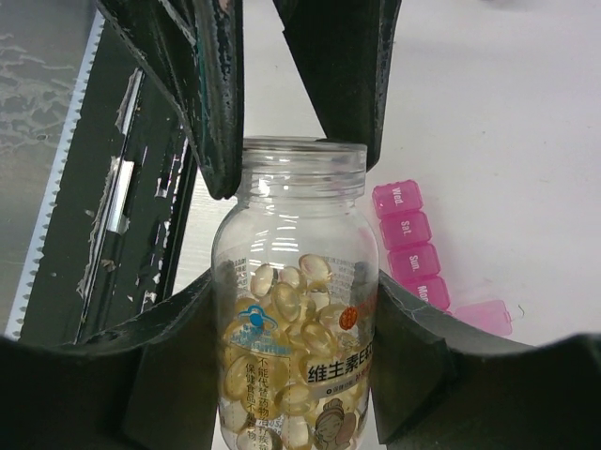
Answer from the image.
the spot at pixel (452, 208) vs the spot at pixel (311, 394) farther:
The spot at pixel (452, 208).
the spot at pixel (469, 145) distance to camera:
347 millimeters.
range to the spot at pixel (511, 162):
343 millimeters.
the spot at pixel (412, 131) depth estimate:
352 millimeters.
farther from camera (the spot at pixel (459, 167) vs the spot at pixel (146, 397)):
The spot at pixel (459, 167).
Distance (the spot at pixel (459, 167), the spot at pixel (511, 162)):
49 millimeters.
